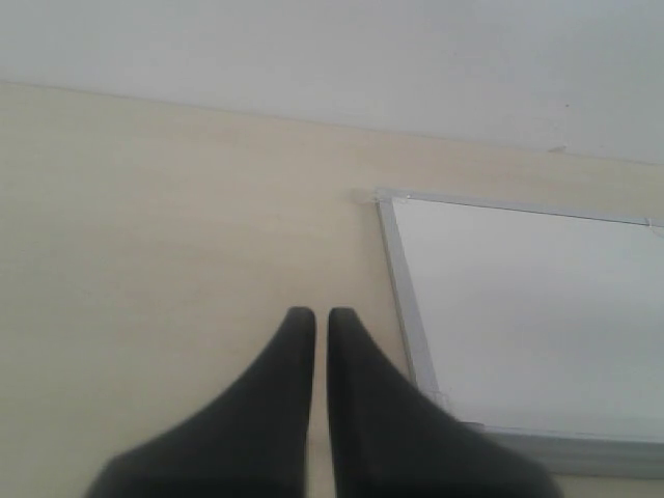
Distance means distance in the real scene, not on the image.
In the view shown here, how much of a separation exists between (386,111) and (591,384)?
15.64 inches

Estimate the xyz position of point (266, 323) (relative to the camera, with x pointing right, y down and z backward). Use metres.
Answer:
(-0.046, 0.070, -0.365)

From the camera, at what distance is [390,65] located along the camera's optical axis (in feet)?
2.000

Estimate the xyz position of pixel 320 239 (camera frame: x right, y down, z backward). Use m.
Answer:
(-0.009, 0.012, -0.454)

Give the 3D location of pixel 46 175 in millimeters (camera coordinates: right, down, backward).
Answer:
(-263, -46, -478)

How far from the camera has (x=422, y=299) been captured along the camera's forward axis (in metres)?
0.407

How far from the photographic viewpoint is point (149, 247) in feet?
1.361

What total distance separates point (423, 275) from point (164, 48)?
405mm

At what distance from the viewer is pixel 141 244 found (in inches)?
16.42

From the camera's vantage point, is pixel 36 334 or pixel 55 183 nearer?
pixel 36 334

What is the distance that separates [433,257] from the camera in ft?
1.485

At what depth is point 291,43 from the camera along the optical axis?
0.595 meters

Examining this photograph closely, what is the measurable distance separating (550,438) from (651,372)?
0.385 feet

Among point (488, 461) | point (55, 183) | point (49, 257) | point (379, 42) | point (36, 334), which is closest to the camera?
point (488, 461)

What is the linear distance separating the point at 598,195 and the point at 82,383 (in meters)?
0.550

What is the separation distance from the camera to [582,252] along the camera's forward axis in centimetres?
49.1

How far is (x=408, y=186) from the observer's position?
551 millimetres

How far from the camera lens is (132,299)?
0.368 metres

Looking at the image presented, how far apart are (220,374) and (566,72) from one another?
0.533 meters

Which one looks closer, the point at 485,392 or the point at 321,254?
the point at 485,392

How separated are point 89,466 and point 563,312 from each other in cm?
35.2

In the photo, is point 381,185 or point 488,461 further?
point 381,185

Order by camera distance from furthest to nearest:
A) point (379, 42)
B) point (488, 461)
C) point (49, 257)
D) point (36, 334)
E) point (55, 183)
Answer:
point (379, 42) > point (55, 183) > point (49, 257) > point (36, 334) > point (488, 461)
